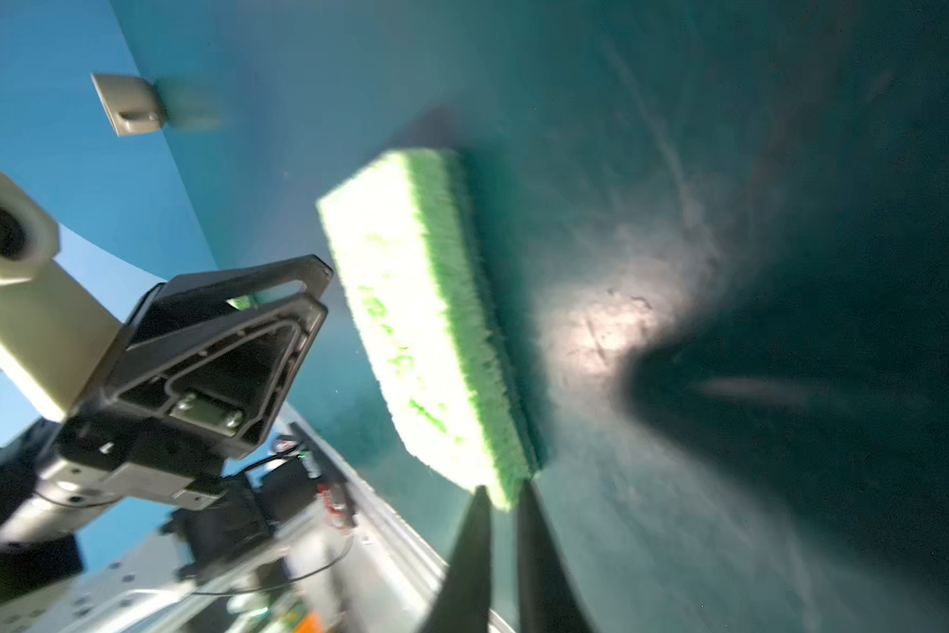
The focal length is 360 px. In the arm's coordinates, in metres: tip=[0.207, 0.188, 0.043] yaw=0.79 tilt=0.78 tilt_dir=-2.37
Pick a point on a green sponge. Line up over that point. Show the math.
Green sponge: at (424, 323)
Going straight down, the gripper lands at: (574, 418)
Offset right in the picture ≈ -0.045 m
Offset up in the picture ≈ 0.026 m
Picture right, in the arm's axes = (cos(yaw), sin(yaw)) = (cos(0.79), sin(0.79)) = (0.704, 0.710)
Picture up, in the arm's axes = (-sin(yaw), cos(yaw)) = (-0.710, 0.704)
Move = offset right × picture right + offset up × picture up = -0.045 × (0.704, 0.710) + 0.026 × (-0.710, 0.704) = (-0.050, -0.014) m
Goal = tip + move = (0.207, 0.188) + (-0.050, -0.014) = (0.157, 0.174) m
Distance to move = √((-0.050)² + (-0.014)²) = 0.052 m
Lined up before moving (within 0.02 m)? 0.052 ≥ 0.02, so no
